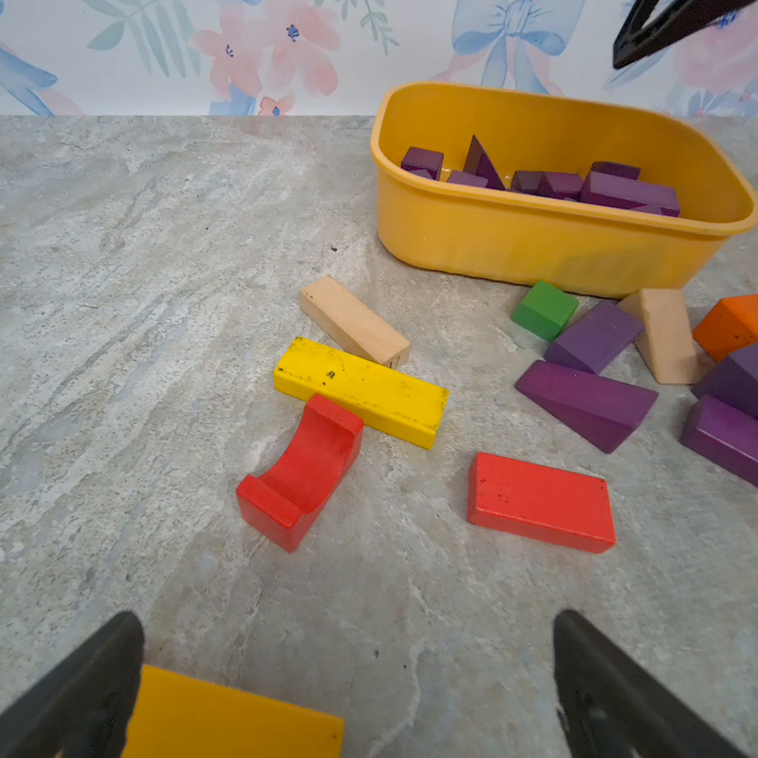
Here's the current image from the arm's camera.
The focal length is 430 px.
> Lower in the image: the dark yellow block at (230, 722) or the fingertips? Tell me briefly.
In the image, the dark yellow block at (230, 722) appears lower than the fingertips.
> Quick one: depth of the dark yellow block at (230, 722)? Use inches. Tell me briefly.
Maybe 5.5 inches.
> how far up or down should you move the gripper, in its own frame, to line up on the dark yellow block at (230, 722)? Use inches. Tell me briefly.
Shift 2.7 inches down to line up.
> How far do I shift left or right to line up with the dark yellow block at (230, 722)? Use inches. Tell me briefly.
1.5 inches to the left to line up with the dark yellow block at (230, 722).
